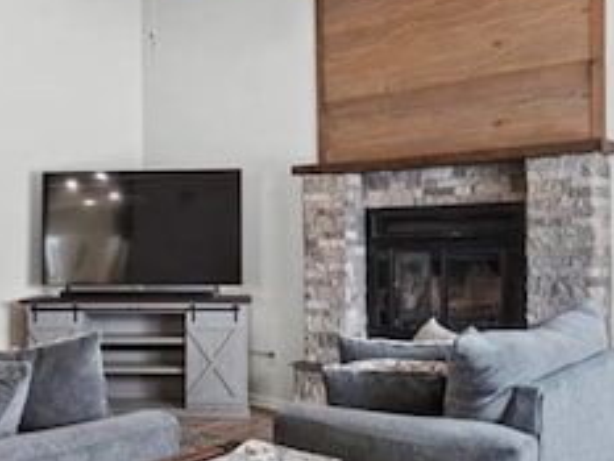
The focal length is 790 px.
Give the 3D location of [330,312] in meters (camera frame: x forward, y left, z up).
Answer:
(5.02, -0.13, -0.51)

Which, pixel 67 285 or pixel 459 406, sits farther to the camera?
pixel 67 285

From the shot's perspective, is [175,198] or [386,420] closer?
[386,420]

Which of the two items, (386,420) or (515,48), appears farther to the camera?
(515,48)

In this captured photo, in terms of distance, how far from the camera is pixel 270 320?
530 centimetres

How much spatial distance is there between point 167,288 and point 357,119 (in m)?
1.67

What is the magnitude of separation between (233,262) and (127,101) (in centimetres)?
153

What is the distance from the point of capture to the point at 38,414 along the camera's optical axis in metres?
2.12

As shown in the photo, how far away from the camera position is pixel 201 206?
523 centimetres

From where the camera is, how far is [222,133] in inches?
215

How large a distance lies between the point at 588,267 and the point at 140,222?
8.91ft

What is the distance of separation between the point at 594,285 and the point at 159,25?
3452mm

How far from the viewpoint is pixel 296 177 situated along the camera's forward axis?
17.1 feet

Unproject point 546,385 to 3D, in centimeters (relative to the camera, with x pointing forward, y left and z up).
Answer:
(235, -67, -44)

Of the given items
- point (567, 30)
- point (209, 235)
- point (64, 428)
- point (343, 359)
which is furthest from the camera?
point (209, 235)

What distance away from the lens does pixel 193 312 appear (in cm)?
495

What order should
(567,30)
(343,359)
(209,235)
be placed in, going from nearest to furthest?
(343,359), (567,30), (209,235)

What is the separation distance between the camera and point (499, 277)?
15.5 feet

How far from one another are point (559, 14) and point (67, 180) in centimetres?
312

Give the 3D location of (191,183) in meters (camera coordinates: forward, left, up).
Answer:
(5.24, 0.80, 0.32)

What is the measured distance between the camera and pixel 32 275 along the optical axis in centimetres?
509

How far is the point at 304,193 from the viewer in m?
5.11

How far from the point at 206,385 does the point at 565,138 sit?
8.36 ft
